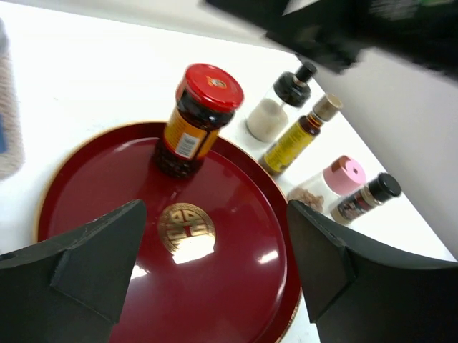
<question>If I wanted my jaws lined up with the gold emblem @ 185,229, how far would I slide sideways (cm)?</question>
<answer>4.0 cm to the left.</answer>
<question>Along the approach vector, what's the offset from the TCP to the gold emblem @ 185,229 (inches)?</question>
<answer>3.1 in.</answer>
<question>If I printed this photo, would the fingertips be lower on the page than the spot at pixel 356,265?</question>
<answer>No.</answer>
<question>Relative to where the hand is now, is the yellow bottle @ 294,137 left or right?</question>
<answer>Right.</answer>
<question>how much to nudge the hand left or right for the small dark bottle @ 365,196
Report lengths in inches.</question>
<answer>8.6 in to the right.</answer>
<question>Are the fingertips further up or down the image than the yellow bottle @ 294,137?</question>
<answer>Down.</answer>
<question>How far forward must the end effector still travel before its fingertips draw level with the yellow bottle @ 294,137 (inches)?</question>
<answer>8.3 in.</answer>
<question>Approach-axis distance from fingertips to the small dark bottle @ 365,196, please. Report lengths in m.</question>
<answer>0.159 m.</answer>
